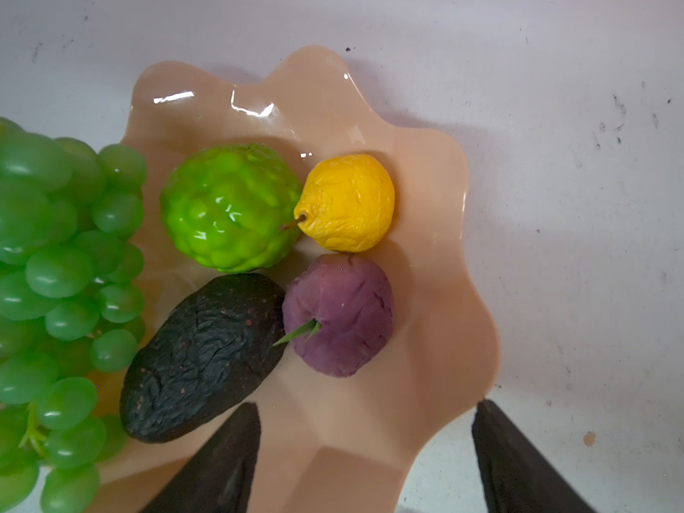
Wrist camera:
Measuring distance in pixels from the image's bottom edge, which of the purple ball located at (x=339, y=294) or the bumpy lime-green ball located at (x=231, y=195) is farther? the bumpy lime-green ball
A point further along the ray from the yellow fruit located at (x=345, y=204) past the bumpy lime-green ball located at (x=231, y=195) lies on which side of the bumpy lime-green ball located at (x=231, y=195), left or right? left
